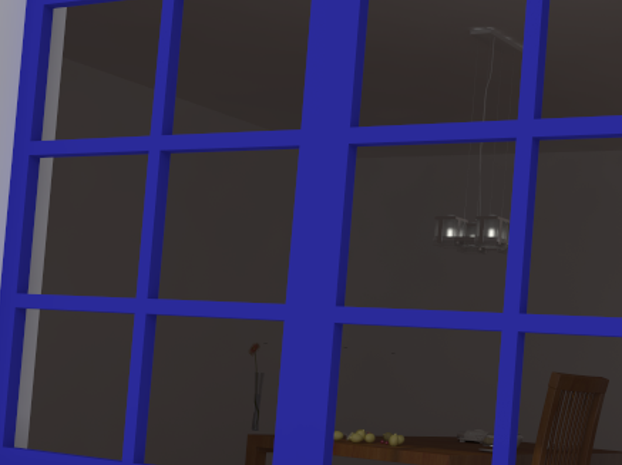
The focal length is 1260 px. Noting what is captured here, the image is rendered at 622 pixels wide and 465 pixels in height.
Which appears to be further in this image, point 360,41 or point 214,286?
point 214,286

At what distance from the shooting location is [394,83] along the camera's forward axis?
6.48 meters

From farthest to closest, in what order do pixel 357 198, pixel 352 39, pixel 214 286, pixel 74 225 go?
pixel 357 198
pixel 214 286
pixel 74 225
pixel 352 39

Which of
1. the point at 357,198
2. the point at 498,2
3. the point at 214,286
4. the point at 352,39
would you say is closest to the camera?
the point at 352,39

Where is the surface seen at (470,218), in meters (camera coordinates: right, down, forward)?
(1.02, -0.09, 8.11)

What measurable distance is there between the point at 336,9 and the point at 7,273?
98cm

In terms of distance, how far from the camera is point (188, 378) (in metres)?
7.40

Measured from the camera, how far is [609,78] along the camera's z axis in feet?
19.5

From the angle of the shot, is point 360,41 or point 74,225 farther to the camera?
point 74,225

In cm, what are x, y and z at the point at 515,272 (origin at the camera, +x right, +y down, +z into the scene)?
(35, 7, 215)

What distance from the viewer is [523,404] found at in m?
7.69

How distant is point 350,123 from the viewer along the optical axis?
240 cm

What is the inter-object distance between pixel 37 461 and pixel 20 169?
65cm

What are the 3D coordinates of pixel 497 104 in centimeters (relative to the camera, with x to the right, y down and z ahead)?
(99, -68, 671)

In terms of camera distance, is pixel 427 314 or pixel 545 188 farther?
pixel 545 188

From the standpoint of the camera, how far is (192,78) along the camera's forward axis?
686cm

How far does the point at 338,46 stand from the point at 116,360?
4754 millimetres

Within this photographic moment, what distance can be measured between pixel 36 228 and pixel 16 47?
40 centimetres

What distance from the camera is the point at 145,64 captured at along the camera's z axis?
665 centimetres

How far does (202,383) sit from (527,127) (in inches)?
217

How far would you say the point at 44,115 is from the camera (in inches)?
118

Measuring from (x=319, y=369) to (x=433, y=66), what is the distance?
3893mm

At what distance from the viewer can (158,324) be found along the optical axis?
23.7ft
